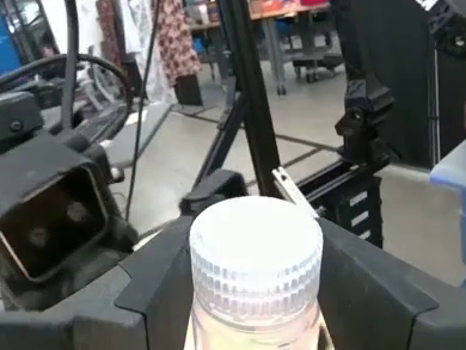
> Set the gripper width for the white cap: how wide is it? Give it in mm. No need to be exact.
Roughly 30 mm
